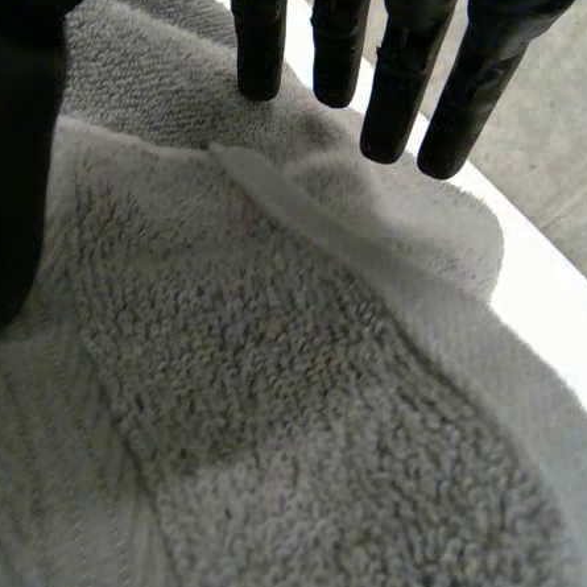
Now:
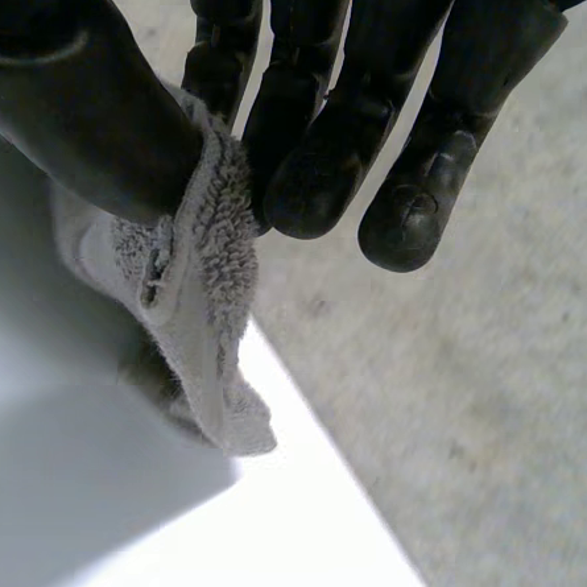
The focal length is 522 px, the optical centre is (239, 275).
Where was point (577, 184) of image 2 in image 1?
out of view
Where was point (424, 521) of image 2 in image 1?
out of view
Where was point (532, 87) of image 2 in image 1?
out of view
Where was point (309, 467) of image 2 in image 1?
out of view
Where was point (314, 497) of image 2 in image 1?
out of view
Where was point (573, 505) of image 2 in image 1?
out of view
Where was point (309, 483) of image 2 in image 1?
out of view
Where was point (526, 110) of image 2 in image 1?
out of view
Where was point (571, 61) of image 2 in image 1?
out of view
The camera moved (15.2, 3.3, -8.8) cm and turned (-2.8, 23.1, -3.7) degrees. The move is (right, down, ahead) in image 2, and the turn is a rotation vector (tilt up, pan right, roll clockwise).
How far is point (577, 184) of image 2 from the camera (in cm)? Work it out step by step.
Match in image 1: out of view, so can't triangulate
Depth ≈ 47.9 cm
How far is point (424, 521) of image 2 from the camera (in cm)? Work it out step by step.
Match in image 1: out of view, so can't triangulate
Depth ≈ 52.9 cm
